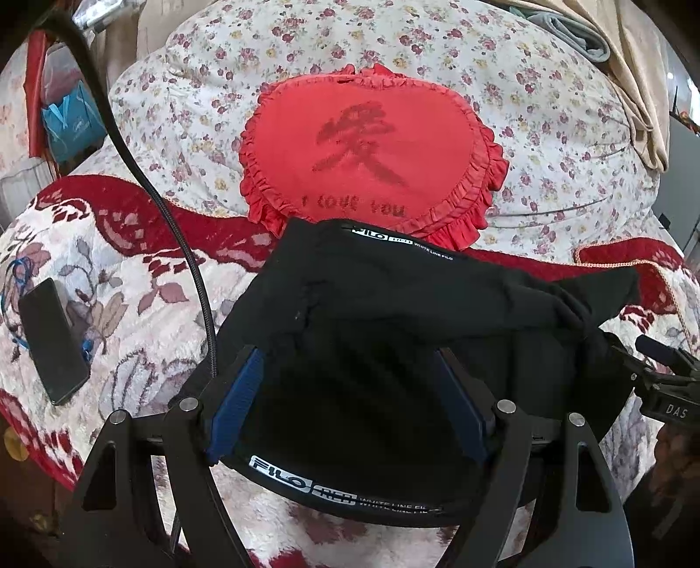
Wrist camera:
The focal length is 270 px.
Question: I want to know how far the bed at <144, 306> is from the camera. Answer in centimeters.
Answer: 25.9 centimeters.

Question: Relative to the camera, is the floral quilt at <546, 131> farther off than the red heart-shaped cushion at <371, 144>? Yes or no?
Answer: Yes.

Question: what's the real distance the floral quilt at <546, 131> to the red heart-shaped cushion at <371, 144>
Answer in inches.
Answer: 17.9 inches.

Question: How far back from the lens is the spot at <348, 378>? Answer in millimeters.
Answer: 198 millimeters.

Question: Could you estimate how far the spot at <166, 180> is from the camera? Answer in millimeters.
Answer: 431 millimeters.

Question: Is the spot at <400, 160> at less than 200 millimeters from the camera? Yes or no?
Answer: No.

